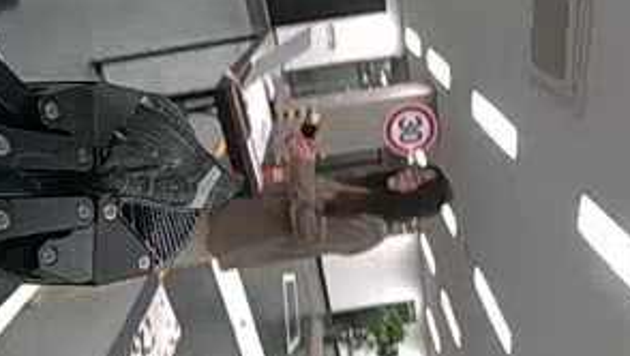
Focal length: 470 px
Depth comparison between the point at (123, 320) and the point at (536, 116): which is farther?
[A] the point at (536, 116) [B] the point at (123, 320)

[A] the point at (536, 116)

Depth comparison between the point at (414, 125) and the point at (571, 344): which is farther?
[A] the point at (414, 125) [B] the point at (571, 344)

[A] the point at (414, 125)

How far is the point at (526, 114) from the point at (551, 288)?
[A] 0.77 m [B] 1.57 m [C] 1.10 m

[B] 1.57 m

Give me the depth of the point at (251, 354).
[A] 2.61 m [B] 7.70 m [C] 13.23 m [D] 4.48 m

[D] 4.48 m

Range to the point at (551, 288)?
[A] 11.21 m [B] 6.67 m [C] 3.96 m [D] 2.36 m

[C] 3.96 m

need distance the point at (536, 116) to the point at (251, 354)
[A] 1.69 m [B] 3.41 m

[B] 3.41 m

Compute the depth of the point at (526, 114) in camera coordinates.
[A] 4.11 m [B] 7.99 m

[A] 4.11 m

